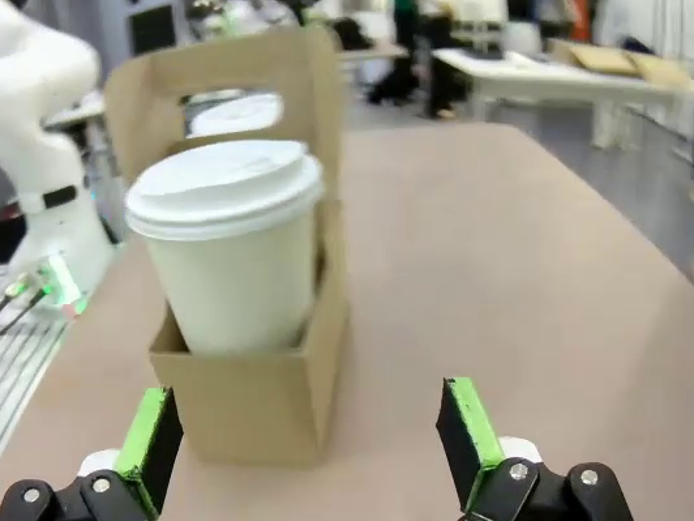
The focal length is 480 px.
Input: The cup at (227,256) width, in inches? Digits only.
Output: 2.9
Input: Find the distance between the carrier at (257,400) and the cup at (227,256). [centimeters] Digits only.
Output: 8.6
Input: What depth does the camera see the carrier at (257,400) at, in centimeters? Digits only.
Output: 23.7
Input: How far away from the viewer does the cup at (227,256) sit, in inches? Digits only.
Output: 7.4
